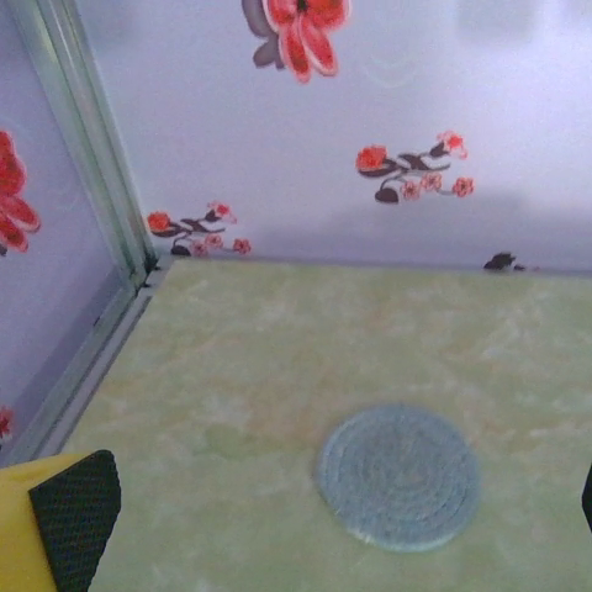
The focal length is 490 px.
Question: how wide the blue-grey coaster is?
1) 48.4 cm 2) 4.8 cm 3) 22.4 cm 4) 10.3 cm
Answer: 4

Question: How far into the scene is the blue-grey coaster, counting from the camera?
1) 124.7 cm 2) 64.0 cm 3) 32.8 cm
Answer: 3

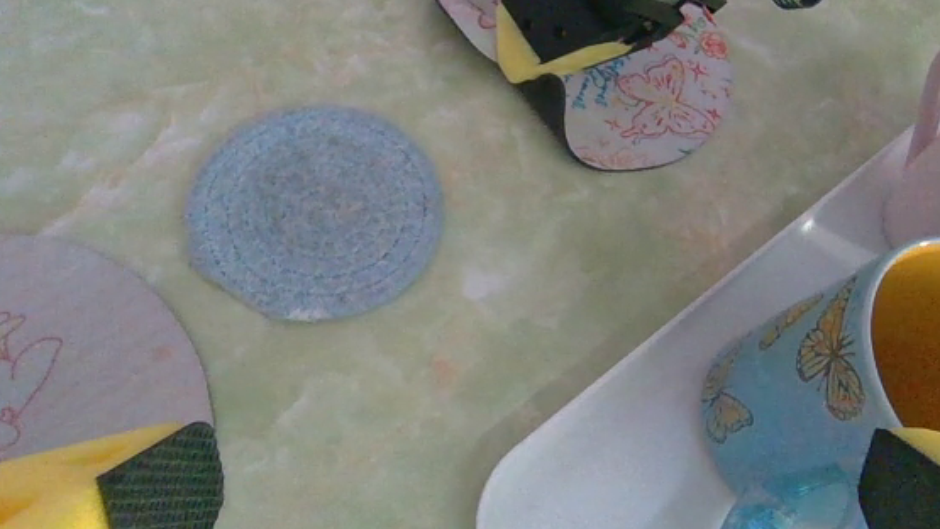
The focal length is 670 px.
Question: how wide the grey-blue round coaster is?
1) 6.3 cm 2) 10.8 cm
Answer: 2

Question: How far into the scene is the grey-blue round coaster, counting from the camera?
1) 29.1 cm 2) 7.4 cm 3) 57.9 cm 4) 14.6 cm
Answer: 1

